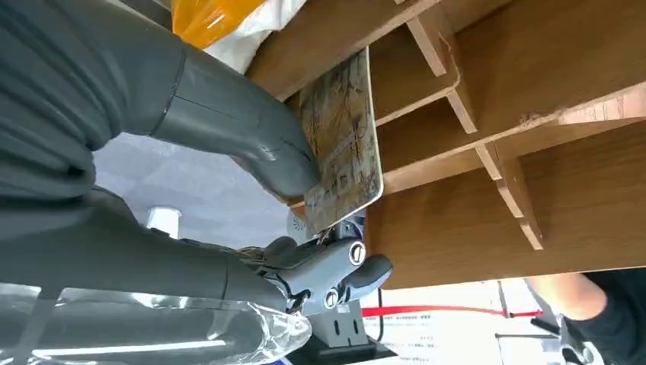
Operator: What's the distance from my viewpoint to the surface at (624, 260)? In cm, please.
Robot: Approx. 14.7 cm.
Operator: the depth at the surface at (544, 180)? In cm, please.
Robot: Approx. 18.0 cm.
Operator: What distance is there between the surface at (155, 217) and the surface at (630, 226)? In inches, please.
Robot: Approx. 119.8 in.
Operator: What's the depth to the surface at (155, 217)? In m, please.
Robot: Approx. 2.755 m.
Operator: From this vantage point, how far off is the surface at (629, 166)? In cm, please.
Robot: Approx. 15.7 cm.
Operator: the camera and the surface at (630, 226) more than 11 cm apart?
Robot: Yep.
